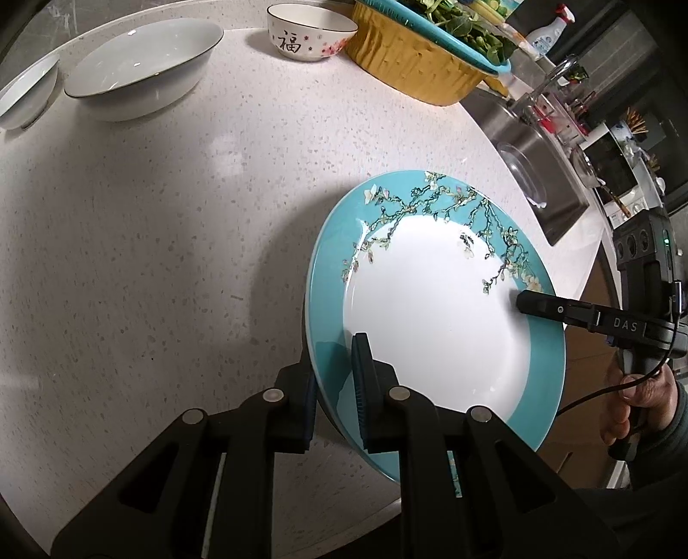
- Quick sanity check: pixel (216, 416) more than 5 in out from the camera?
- no
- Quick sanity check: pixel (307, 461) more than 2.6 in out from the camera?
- yes
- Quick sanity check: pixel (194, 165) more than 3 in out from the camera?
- yes
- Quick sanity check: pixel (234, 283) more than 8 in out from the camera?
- no
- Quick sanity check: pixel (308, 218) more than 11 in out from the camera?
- no
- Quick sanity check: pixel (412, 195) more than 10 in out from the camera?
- no
